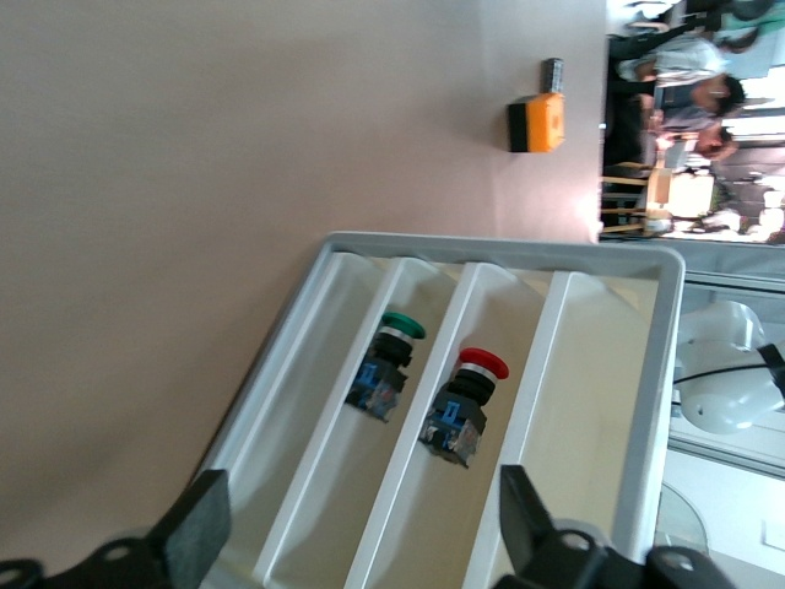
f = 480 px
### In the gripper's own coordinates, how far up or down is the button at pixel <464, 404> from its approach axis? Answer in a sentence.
In the gripper's own frame, the vertical correction needed to align with the button at pixel <464, 404> is 2.1 centimetres down.

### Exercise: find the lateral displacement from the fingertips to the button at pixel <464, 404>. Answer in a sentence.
The lateral shift required before the jaws line up with the button at pixel <464, 404> is 5.5 centimetres right.

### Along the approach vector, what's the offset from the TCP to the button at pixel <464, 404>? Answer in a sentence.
Projected onto the approach axis, the distance from the fingertips to the button at pixel <464, 404> comes to 15.2 centimetres.

